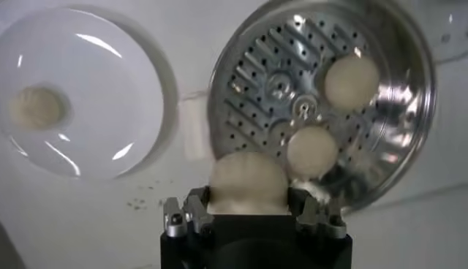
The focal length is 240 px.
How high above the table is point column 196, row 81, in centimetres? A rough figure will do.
0

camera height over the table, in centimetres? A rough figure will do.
50

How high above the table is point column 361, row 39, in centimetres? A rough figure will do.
15

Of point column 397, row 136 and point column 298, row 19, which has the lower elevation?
point column 298, row 19

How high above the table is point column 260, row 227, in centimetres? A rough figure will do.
39

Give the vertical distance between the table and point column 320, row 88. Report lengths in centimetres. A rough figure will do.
15

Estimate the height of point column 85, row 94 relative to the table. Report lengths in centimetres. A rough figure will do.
0

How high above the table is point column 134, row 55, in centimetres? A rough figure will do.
2

